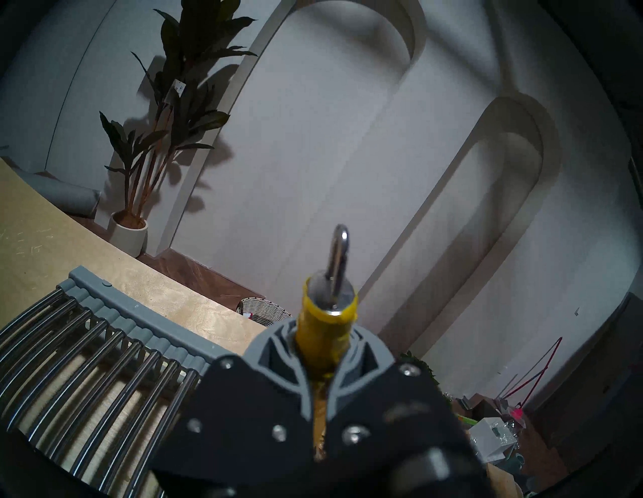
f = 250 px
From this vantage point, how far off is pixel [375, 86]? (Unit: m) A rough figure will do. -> 1.38 m
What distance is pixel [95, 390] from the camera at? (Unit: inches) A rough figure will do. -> 5 in
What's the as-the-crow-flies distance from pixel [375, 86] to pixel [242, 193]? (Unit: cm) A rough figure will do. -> 106 cm
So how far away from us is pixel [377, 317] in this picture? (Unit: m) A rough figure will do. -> 1.91 m
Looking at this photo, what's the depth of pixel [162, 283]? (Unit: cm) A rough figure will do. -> 36 cm
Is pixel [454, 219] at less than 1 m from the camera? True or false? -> False
